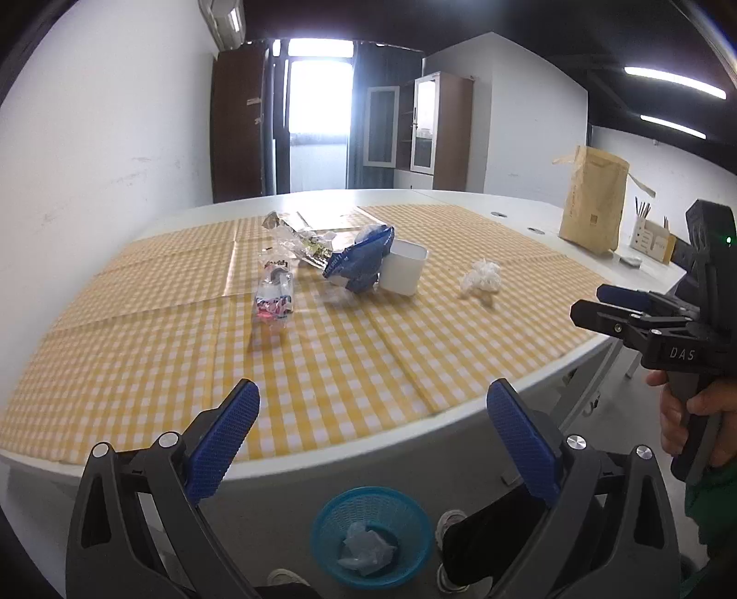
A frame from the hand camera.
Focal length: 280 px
1. please estimate depth for the white counter at <319, 456>
Tell me briefly.
Maybe 19.1 centimetres.
2. Roughly how far is the white counter at <319, 456> from point <432, 375> in the actual scene? Tell me briefly.
Roughly 13.6 centimetres in a straight line.
3. In this image, is point <165, 216> over 50 centimetres away from the camera? Reply YES or NO.
YES
4. Do you think point <261, 139> or point <364, 68> is closer to the camera? Answer in a sentence.
Point <261, 139> sits closer.
5. Which one is deeper in the image, point <432, 375> or point <391, 315>? Answer in a sentence.
That's point <391, 315>.
6. Estimate how far from the lens point <314, 156> is. Answer in a sentence.
The camera is 337.2 centimetres from point <314, 156>.
7. Estimate the distance between the camera and point <324, 282>. Tell me briefly.
Roughly 43.4 centimetres.
8. how far is point <165, 216> from point <324, 282> in real life
Tell me briefly.
Just about 103.2 centimetres.
